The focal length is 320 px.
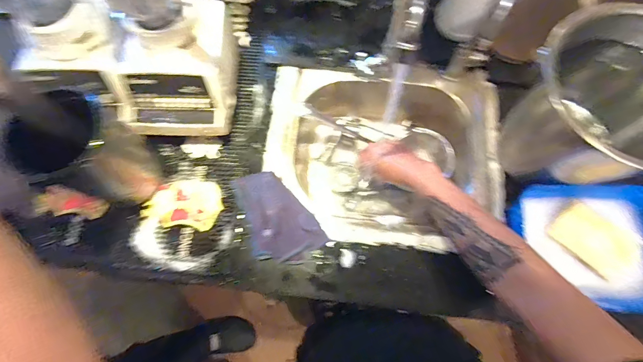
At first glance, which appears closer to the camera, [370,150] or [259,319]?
[370,150]

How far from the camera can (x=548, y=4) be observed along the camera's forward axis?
1.619ft

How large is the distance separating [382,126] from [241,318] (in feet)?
3.383

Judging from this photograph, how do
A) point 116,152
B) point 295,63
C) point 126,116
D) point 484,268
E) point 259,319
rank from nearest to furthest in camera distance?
point 484,268, point 116,152, point 126,116, point 295,63, point 259,319

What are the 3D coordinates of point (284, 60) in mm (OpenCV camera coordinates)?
(-73, -238, 633)

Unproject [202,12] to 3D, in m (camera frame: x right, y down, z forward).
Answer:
(-0.191, -0.269, 0.514)

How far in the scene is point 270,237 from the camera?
502mm

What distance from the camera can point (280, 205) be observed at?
20.77 inches

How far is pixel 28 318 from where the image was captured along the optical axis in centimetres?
26.2

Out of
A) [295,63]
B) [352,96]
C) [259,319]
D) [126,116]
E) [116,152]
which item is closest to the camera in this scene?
[116,152]

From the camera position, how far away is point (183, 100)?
509mm

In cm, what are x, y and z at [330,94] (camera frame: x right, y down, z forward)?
(2.0, -19.0, 70.3)

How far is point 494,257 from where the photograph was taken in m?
0.400

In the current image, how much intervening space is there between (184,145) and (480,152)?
1.738ft

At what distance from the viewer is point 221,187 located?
55.5cm

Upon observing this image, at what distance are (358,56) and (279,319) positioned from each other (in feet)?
3.886

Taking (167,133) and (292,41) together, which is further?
(292,41)

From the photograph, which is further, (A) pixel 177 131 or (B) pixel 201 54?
(A) pixel 177 131

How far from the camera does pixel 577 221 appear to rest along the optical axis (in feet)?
1.564

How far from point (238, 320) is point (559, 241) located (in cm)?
118.1

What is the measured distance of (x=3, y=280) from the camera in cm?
25.9

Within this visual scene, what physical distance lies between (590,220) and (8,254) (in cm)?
69.3

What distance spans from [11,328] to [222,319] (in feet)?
3.710
